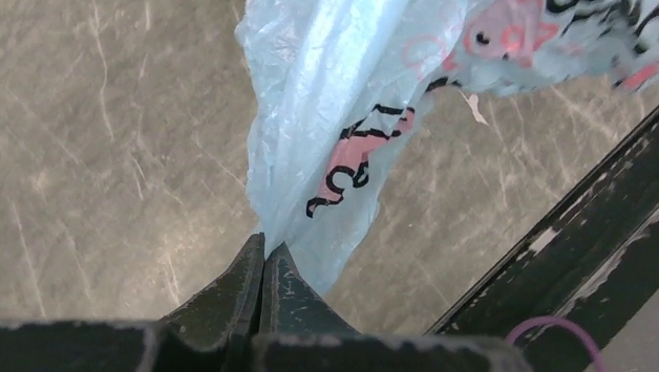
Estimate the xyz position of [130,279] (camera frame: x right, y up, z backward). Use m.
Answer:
(-0.164, -0.077, -0.359)

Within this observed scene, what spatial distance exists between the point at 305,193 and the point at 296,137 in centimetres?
1.7

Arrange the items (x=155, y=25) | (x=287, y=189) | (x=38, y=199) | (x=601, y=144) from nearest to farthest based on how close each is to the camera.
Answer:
(x=287, y=189), (x=38, y=199), (x=155, y=25), (x=601, y=144)

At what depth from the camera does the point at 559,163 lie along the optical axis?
0.46 metres

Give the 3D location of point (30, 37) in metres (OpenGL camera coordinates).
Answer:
(-0.253, 0.127, -0.362)

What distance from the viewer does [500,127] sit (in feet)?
1.49

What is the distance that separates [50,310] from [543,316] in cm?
43.2

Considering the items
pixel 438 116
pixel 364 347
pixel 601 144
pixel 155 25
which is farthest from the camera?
pixel 601 144

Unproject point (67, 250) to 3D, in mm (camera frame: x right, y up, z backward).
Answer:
(-214, -53, -350)

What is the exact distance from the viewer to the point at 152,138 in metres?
0.38

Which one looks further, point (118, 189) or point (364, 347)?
point (118, 189)

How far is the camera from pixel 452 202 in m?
0.43

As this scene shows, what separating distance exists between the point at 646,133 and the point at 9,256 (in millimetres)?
607

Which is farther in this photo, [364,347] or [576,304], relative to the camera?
[576,304]

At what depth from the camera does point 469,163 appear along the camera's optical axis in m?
0.44

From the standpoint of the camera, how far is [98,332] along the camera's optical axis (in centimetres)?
3.2

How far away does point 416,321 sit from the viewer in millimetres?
411

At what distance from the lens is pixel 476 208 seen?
0.44 meters

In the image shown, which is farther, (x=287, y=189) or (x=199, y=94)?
(x=199, y=94)

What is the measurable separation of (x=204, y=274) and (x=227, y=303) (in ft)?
0.99

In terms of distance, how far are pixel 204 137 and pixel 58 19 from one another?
16.1 centimetres

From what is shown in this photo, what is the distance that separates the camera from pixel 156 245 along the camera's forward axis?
0.37 meters
